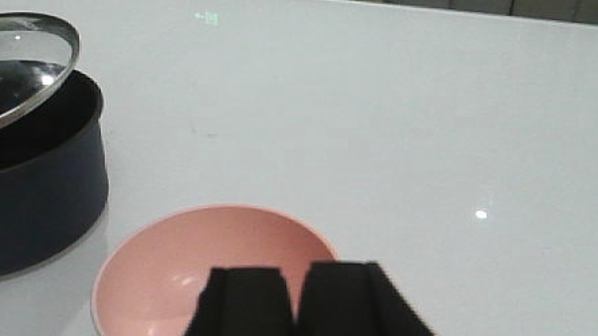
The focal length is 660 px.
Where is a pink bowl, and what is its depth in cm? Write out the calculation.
Location: (151, 282)
Edge pixels: (97, 326), (306, 227)
Span in pixels = √((306 − 97)² + (326 − 227)²) = 231 px
True span ≈ 13.4 cm
Depth = focal length × true span / span in pixels = 660 × 13.4 / 231 = 38.3 cm
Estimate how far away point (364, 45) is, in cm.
77.2
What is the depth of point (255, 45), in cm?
77.1
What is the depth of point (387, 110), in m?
0.64
